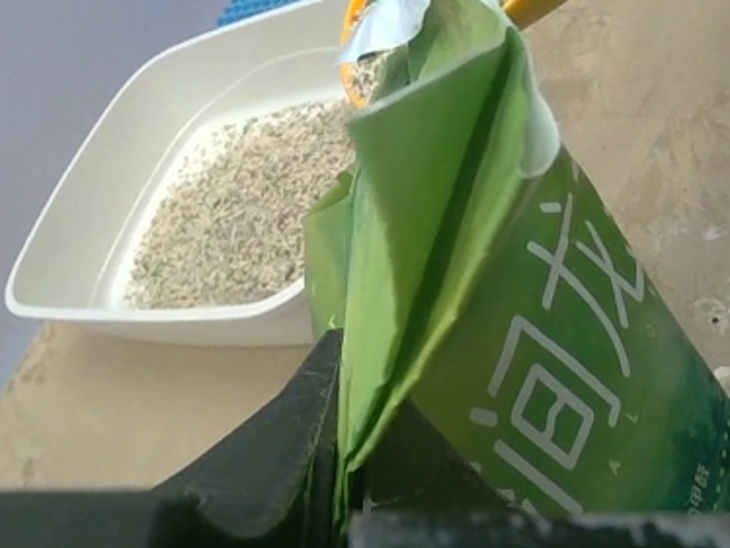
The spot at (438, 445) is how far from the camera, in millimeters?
92 mm

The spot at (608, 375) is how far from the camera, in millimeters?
183 mm

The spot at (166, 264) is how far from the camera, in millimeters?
627 mm

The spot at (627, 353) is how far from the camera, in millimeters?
190 mm

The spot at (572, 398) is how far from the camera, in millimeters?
174 mm

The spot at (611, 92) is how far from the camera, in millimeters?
459 mm

